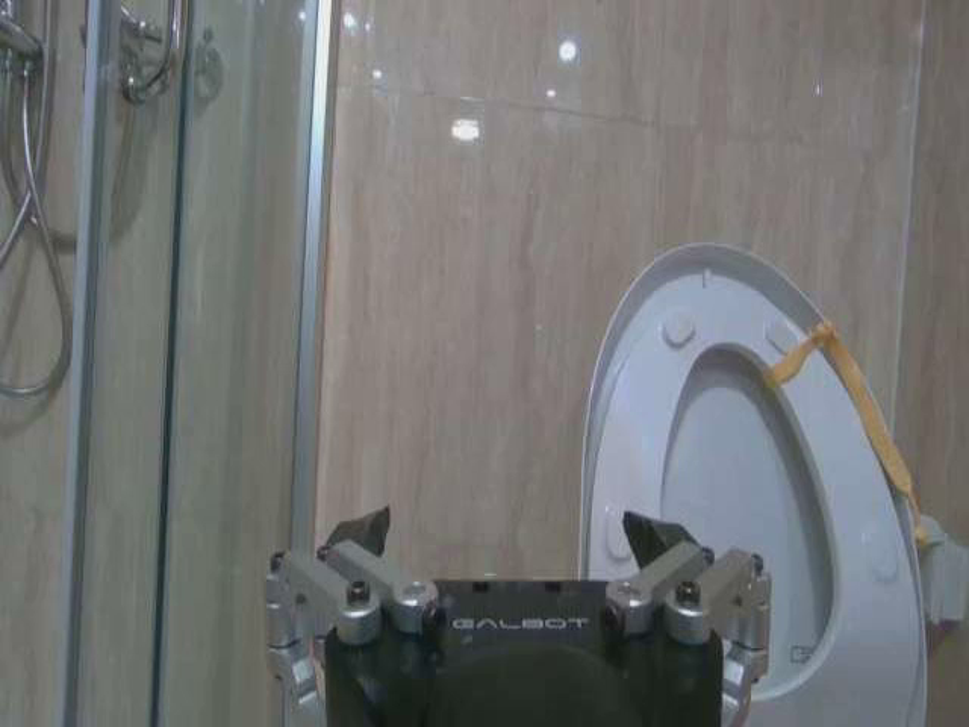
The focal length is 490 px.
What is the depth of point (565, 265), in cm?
87.3
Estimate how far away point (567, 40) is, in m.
0.88
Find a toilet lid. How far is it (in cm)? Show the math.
Location: (768, 473)
Edge pixels: (583, 485), (886, 485)
Size in the image = 886 − 583 = 303 px
Real size ≈ 35.4 cm
Depth = focal length × real size / size in the image = 490 × 35.4 / 303 = 57.2 cm
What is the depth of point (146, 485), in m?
0.45
